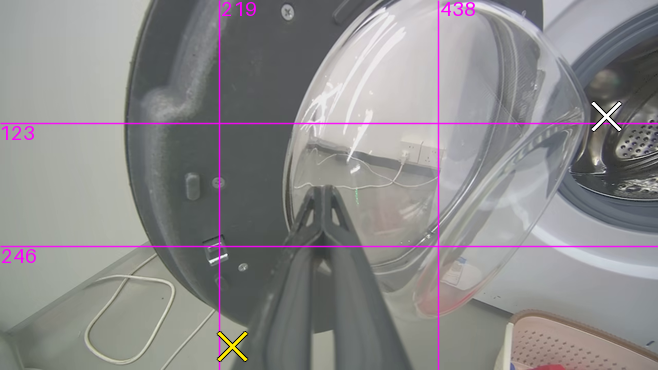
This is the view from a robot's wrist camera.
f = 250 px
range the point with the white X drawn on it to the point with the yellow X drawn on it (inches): 33
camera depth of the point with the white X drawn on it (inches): 14
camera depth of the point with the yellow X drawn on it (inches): 22
